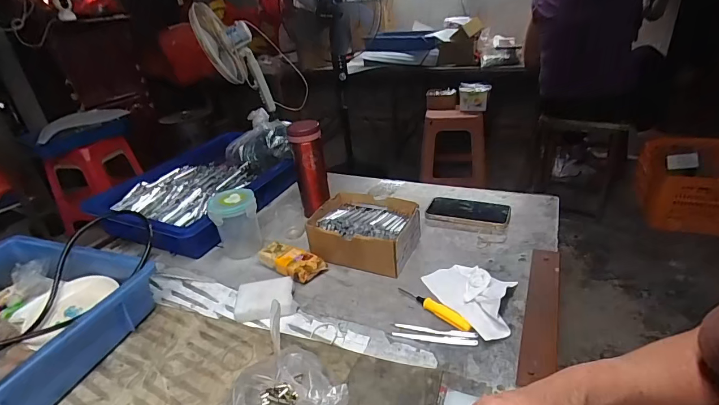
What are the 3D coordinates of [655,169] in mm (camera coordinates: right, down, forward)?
(1147, -126, 1484)

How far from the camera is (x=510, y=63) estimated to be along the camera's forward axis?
159.3 cm

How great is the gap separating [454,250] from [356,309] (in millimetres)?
193

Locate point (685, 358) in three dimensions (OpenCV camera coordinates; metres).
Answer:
(0.264, 0.126, 0.310)

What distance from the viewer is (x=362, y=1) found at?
6.147 feet

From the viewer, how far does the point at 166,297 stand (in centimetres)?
58.7

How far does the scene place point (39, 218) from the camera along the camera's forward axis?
1.82 m

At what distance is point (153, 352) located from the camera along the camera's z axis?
1.629ft

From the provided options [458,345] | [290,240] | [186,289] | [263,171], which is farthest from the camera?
[263,171]

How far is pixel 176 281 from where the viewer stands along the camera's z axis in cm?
61.5

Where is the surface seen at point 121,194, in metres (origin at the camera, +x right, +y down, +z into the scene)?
(-0.478, -0.016, 0.769)

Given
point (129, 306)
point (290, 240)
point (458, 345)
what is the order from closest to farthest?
point (458, 345)
point (129, 306)
point (290, 240)

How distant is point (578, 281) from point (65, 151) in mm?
2062

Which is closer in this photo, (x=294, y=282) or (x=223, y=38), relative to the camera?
(x=294, y=282)

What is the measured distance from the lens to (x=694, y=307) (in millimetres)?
1153

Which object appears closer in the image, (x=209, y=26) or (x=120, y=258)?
(x=120, y=258)

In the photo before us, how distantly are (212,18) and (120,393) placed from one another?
5.496 ft

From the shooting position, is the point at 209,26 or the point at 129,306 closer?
the point at 129,306

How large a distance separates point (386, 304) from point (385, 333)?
0.05 meters

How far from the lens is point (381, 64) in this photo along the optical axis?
1870 millimetres

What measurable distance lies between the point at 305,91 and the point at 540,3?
3.985ft

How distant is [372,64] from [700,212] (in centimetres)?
148.3

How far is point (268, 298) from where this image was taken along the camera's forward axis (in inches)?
21.03
